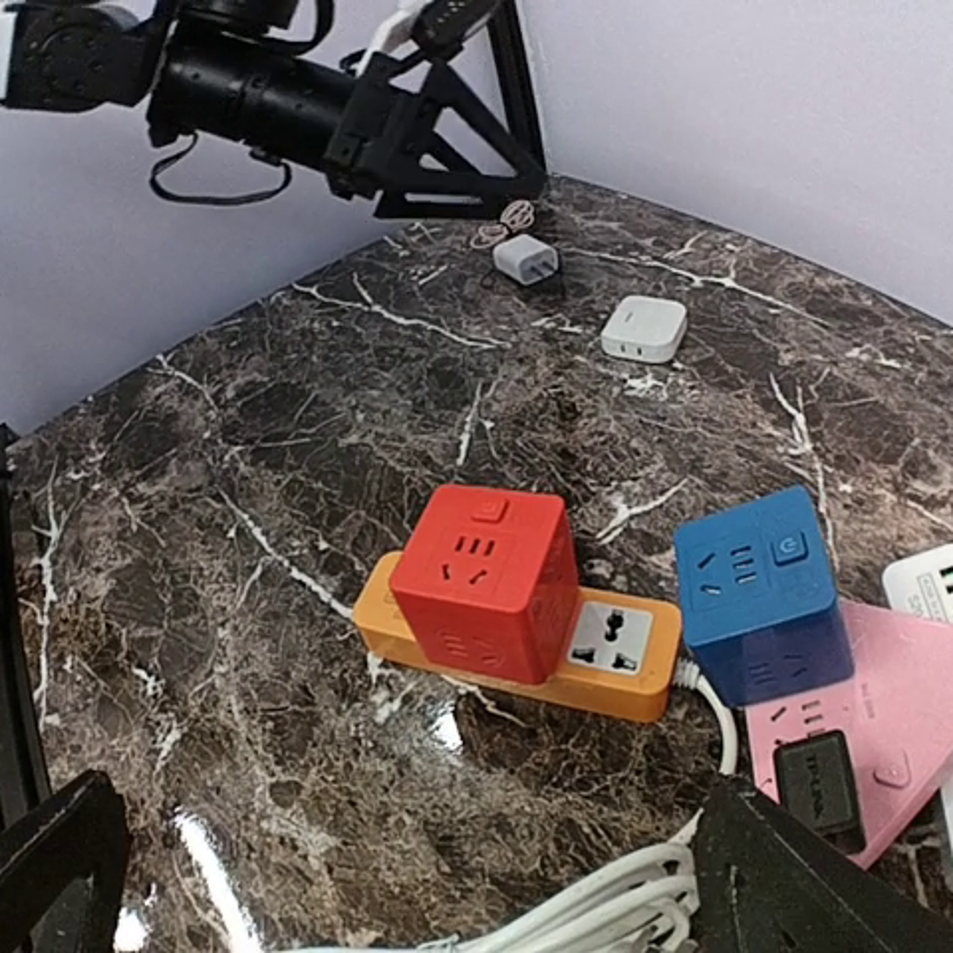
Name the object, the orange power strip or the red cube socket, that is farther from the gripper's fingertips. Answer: The orange power strip
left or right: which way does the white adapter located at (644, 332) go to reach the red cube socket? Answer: Left
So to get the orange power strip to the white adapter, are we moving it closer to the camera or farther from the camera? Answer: Farther
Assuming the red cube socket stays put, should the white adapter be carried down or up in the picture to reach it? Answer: Down
